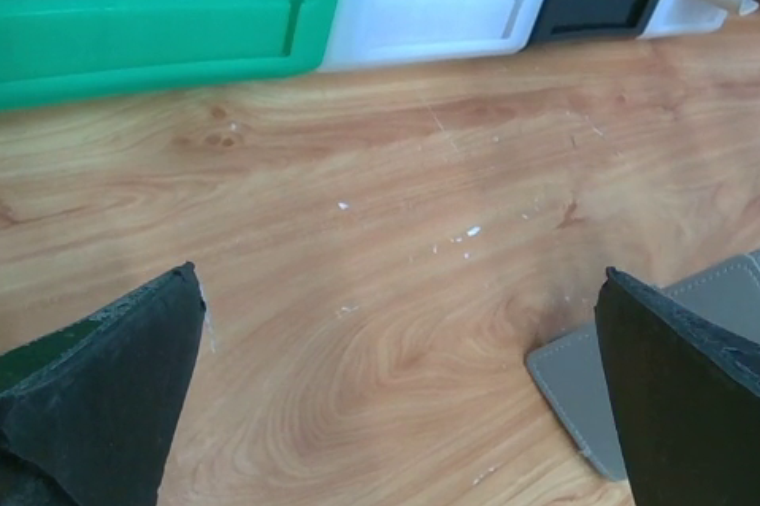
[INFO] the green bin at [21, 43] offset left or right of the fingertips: 0.093m to the left
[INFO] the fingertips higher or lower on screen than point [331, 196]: lower
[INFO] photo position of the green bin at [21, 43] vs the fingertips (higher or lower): higher
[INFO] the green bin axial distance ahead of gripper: 0.054m
